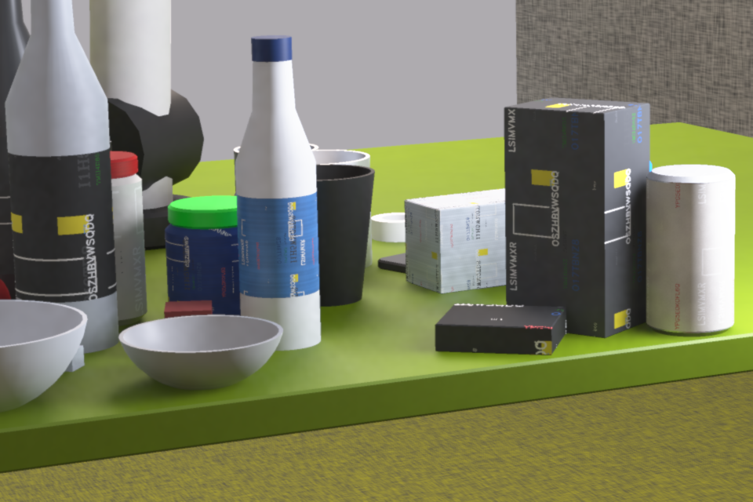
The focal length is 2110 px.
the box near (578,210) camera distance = 1.58 meters
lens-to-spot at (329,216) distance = 1.70 meters
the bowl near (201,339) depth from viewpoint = 1.54 meters
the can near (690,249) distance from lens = 1.57 meters
